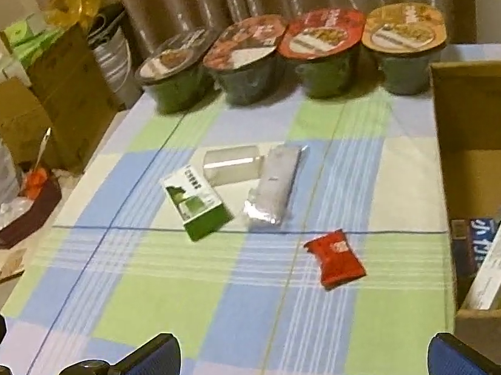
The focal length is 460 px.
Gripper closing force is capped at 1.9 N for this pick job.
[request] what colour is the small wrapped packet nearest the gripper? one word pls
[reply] Red
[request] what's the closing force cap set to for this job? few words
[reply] 1.9 N
[request] Camera-to-red packet at (335, 258) range? [centimeters] No need to be exact. Return JSON.
[reply] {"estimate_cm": 47}
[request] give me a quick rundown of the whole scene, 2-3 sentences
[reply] A table with a checked cloth holds a few small items in the middle, including a small carton, a clear cylinder and wrapped packages. A row of lidded tubs stands along the back, and an open cardboard box is on the right. The left side shows some clutter beyond the table, and dark gripper parts show at the bottom edge.
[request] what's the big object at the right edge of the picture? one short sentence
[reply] It's an open cardboard box with some items inside.
[request] Check whether the width of the red packet at (335, 258) is under 7 cm. Return JSON.
[reply] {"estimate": true}
